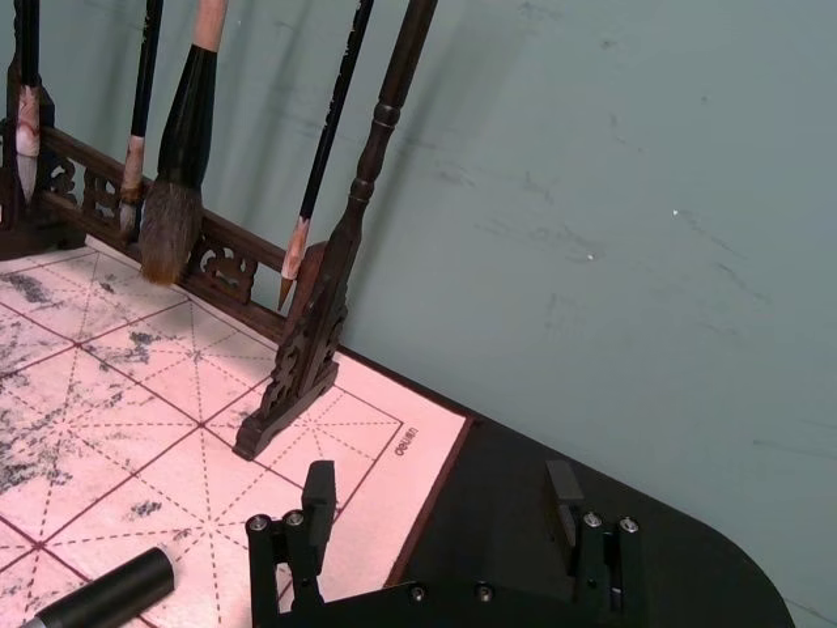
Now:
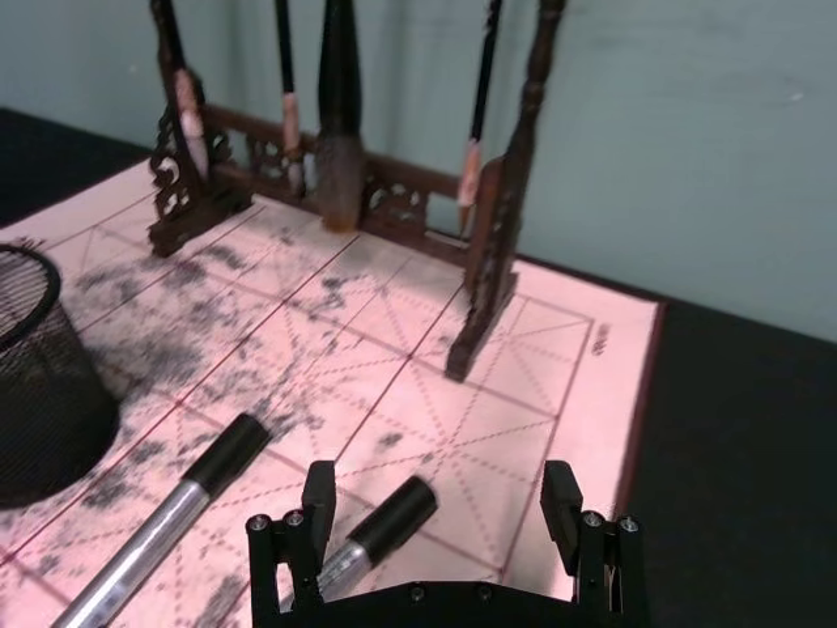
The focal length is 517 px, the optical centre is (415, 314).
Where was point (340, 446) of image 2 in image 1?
[79, 508]
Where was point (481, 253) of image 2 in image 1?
[294, 327]
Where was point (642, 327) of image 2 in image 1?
[448, 438]
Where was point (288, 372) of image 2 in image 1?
[49, 418]
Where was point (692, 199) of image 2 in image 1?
[506, 326]
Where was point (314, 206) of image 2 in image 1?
[138, 251]
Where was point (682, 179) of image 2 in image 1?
[498, 307]
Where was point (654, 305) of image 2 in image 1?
[463, 419]
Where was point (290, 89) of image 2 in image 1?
[141, 133]
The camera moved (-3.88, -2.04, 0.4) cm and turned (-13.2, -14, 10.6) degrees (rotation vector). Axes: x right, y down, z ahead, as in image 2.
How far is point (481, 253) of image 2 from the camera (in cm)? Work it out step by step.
In image 1: (294, 327)
Lens distortion: small
Corrected for the turn = (294, 327) rotated by (13.2, 14, -10.6) degrees = (415, 218)
Disparity in x = 415 - 481 = -66 px
Pixels from centre = 415 - 415 = 0 px
Depth = (focal length * move right - pixels from centre * move ahead) / disparity = (517 * (-3.88) - 0 * 0.4) / (-66) = (-2005.96 - 0) / (-66) = -2005.96 / (-66) = 30.4 cm
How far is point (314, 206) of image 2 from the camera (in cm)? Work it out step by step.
In image 1: (138, 251)
Lens distortion: small
Corrected for the turn = (138, 251) rotated by (13.2, 14, -10.6) degrees = (259, 176)
Disparity in x = 259 - 314 = -55 px
Pixels from centre = 259 - 415 = -156 px
Depth = (focal length * move right - pixels from centre * move ahead) / disparity = (517 * (-3.88) - (-156) * 0.4) / (-55) = (-2005.96 - (-62.4)) / (-55) = -1943.56 / (-55) = 35.3 cm
